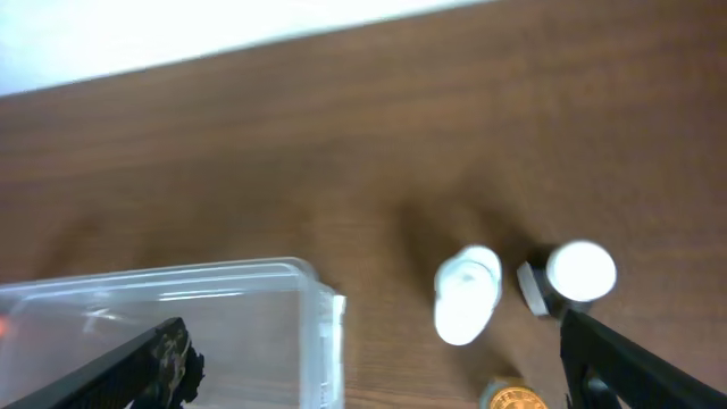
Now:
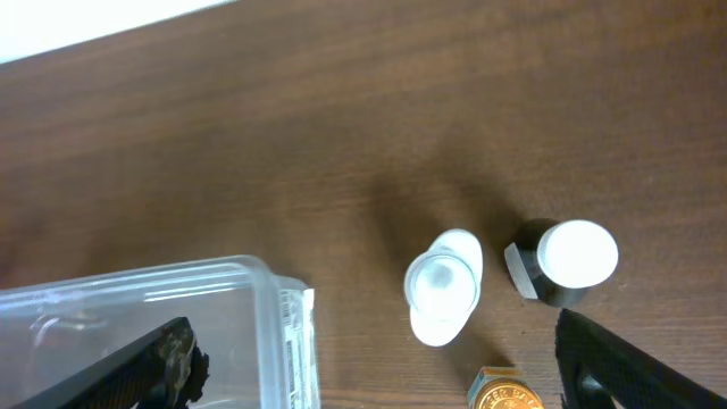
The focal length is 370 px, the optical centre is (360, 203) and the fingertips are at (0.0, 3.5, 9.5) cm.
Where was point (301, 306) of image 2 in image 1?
[332, 309]
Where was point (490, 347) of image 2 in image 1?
[501, 359]
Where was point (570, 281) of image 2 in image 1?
[576, 295]
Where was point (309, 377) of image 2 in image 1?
[337, 375]
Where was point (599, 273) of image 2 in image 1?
[600, 287]
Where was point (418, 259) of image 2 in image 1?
[445, 263]
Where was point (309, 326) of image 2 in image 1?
[339, 329]
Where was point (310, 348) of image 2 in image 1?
[339, 348]
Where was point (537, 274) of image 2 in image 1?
[547, 289]
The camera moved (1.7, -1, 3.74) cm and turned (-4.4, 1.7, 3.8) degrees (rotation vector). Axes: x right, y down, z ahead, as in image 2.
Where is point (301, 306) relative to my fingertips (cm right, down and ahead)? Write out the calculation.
In image 1: (332, 309)
Lens distortion: small
Corrected for the turn = (332, 309) rotated by (4.4, -1.7, -3.8) degrees = (328, 281)
Parallax in x = 328 - 301 = 27 px
Pixels from centre = 328 - 360 = -32 px
Depth = (focal length * move right - pixels from centre * move ahead) / parallax = (370 * 1.7 - (-32) * 3.74) / 27 = (629 - (-119.68)) / 27 = 748.68 / 27 = 27.7 cm
Right of the camera = (x - centre x) * depth / focal length = (301 - 360) * 27.7 / 370 = -4.4 cm
Down from the camera = (y - centre y) * depth / focal length = (306 - 203) * 27.7 / 370 = 7.7 cm
Offset = (right, down, depth) - fingertips = (-4.4, 7.7, 27.7) - (0.0, 3.5, 9.5) = (-4.4, 4.2, 18.2) cm
Between the fingers? no
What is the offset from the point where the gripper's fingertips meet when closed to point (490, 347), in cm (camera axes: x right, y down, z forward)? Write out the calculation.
In image 1: (501, 359)
Lens distortion: small
Corrected for the turn = (501, 359) rotated by (4.4, -1.7, -3.8) degrees = (494, 316)
Parallax in y = 316 - 347 = -31 px
Pixels from centre = 316 - 203 = 113 px
Depth = (focal length * move down - pixels from centre * move ahead) / parallax = (370 * (-1) - 113 * 3.74) / (-31) = (-370 - 422.62) / (-31) = -792.62 / (-31) = 25.6 cm
Right of the camera = (x - centre x) * depth / focal length = (490 - 360) * 25.6 / 370 = 9.0 cm
Down from the camera = (y - centre y) * depth / focal length = (347 - 203) * 25.6 / 370 = 10.0 cm
Offset = (right, down, depth) - fingertips = (9.0, 10.0, 25.6) - (0.0, 3.5, 9.5) = (9.0, 6.5, 16.1) cm
Between the fingers? no
